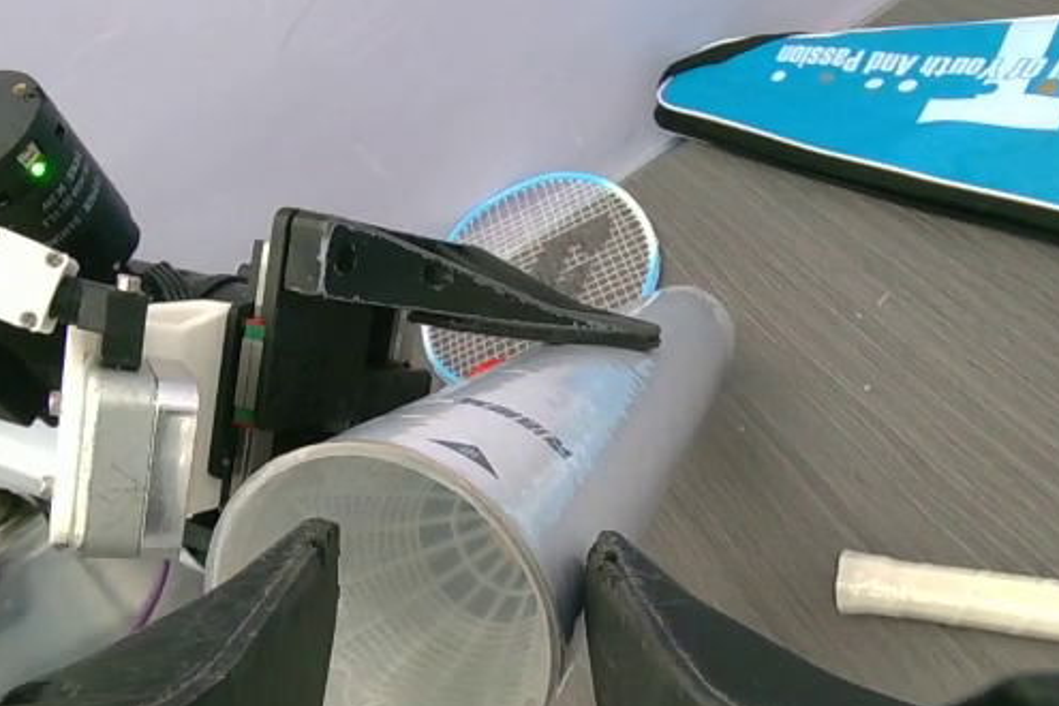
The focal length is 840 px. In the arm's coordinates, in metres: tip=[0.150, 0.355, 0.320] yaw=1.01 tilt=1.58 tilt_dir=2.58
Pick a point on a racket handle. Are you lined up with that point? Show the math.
Racket handle: pixel (1034, 606)
Spot straight below the gripper: (529, 622)
Gap right in the picture ≈ 0.132 m
Gap up in the picture ≈ 0.097 m
Picture right, in the arm's axes = (cos(yaw), sin(yaw)) = (cos(1.01), sin(1.01)) = (0.532, 0.847)
Picture up, in the arm's axes = (-sin(yaw), cos(yaw)) = (-0.847, 0.532)
Move = gap right × picture right + gap up × picture up = 0.132 × (0.532, 0.847) + 0.097 × (-0.847, 0.532) = (-0.012, 0.163) m
Goal = tip + move = (0.150, 0.355) + (-0.012, 0.163) = (0.138, 0.518) m
Length of the move = √((-0.012)² + 0.163²) = 0.163 m
Lined up (within 0.02 m)? 0.163 ≥ 0.02, so no
